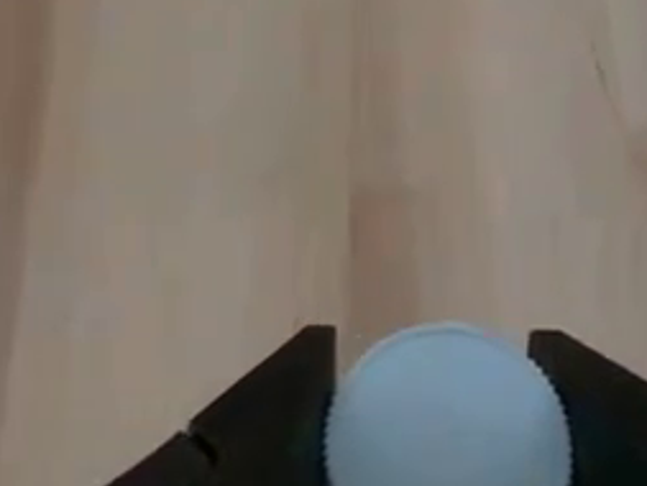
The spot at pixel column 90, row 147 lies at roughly 28 cm from the camera.
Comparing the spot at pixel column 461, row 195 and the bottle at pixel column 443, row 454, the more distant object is the spot at pixel column 461, row 195.
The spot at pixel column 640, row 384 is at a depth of 9 cm.
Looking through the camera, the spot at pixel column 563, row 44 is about 28 cm away.
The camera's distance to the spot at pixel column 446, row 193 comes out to 27 cm.
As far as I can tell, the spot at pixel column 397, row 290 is 26 cm from the camera.
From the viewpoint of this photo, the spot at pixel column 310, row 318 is 26 cm away.
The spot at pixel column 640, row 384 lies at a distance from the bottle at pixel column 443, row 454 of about 2 cm.
